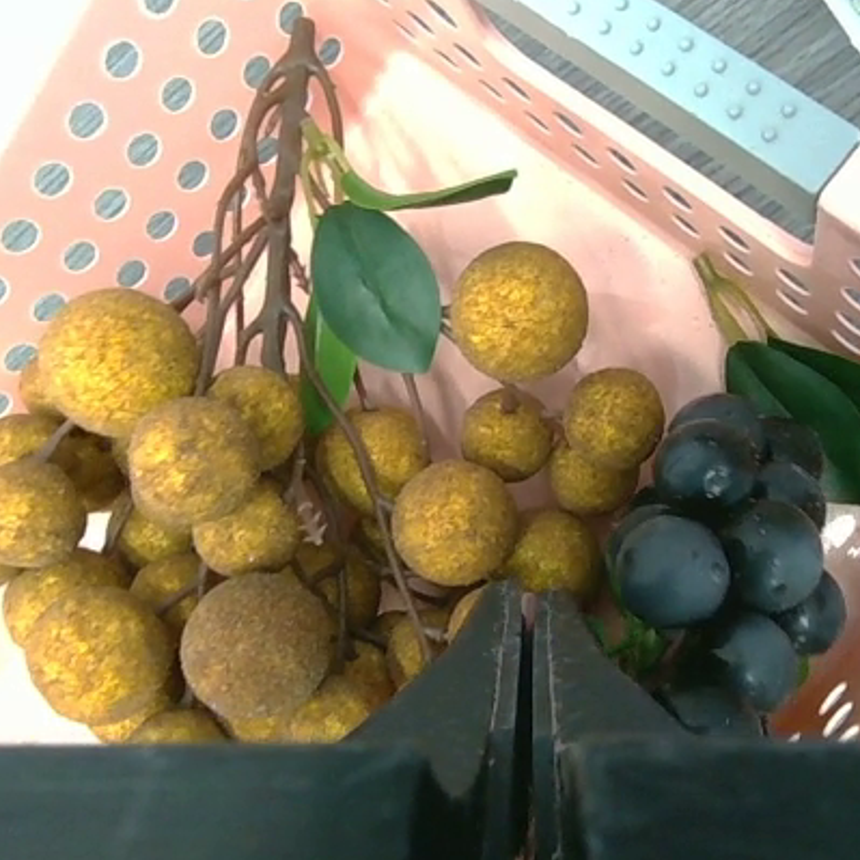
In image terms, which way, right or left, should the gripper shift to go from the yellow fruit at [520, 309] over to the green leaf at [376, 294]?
left
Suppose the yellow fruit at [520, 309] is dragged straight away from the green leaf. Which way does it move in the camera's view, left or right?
right
